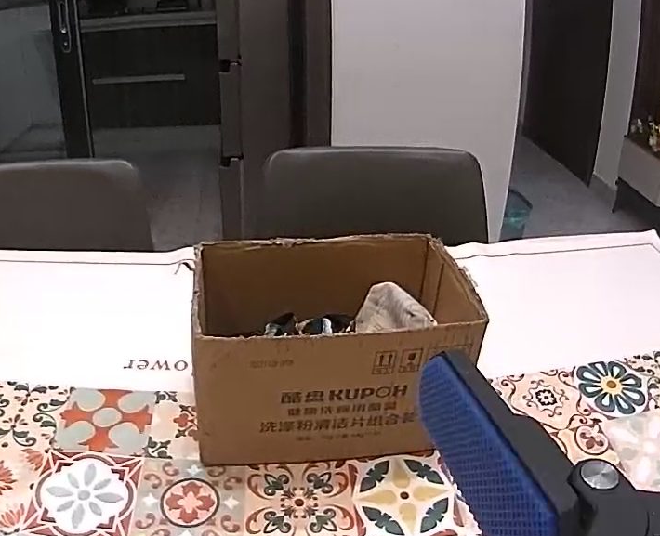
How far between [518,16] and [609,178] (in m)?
1.664

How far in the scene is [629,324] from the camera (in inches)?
27.48

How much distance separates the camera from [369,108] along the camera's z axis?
1.590 m

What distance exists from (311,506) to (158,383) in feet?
0.718

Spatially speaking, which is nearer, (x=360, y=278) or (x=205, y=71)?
(x=360, y=278)

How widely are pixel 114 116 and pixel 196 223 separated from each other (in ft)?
4.508

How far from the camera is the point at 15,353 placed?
0.584m

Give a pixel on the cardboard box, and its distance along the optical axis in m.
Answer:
[336,348], 0.427 m

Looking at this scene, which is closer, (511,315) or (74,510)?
(74,510)

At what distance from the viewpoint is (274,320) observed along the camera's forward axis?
0.534m

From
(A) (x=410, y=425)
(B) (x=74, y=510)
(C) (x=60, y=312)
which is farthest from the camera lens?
(C) (x=60, y=312)

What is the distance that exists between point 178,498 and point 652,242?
853mm

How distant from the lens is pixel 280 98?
1737mm

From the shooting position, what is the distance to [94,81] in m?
3.221

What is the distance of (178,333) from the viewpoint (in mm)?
654

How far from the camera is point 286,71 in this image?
1689mm

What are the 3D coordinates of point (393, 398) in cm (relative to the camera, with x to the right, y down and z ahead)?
(5.6, 10.8, 46.7)

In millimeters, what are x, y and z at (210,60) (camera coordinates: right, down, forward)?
(-699, -1258, 3261)
